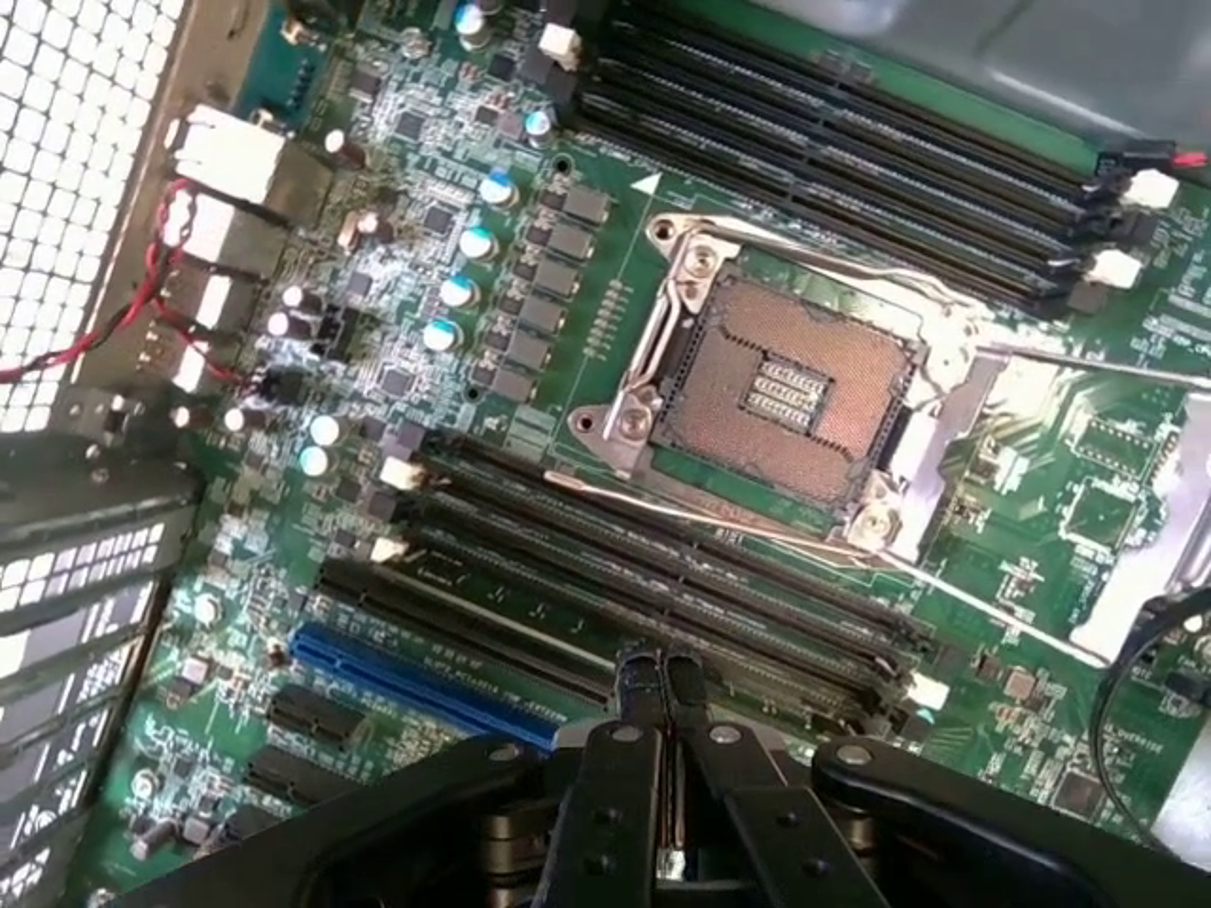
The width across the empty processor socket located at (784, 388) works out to 5.8 cm.
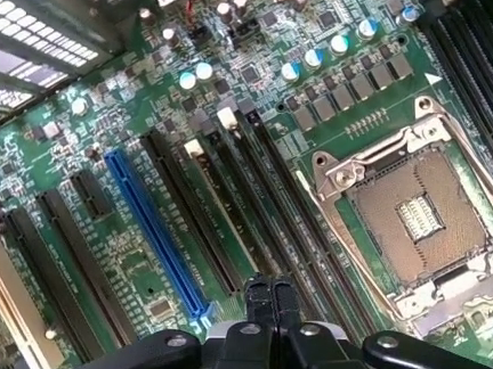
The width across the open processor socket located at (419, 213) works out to 7.6 cm.
